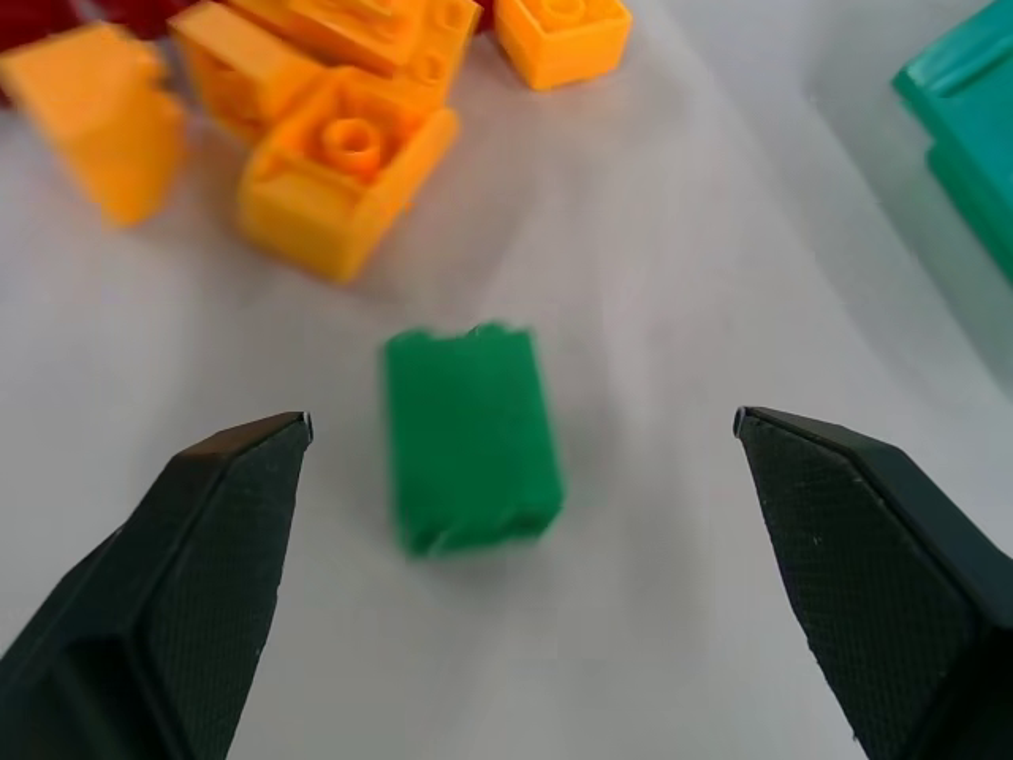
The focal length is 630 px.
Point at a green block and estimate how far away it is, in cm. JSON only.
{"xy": [477, 467], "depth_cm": 11.8}
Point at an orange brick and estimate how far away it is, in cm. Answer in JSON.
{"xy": [557, 43], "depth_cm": 18.1}
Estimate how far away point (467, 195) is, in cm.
17.6
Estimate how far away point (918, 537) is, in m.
0.063
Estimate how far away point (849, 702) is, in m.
0.073
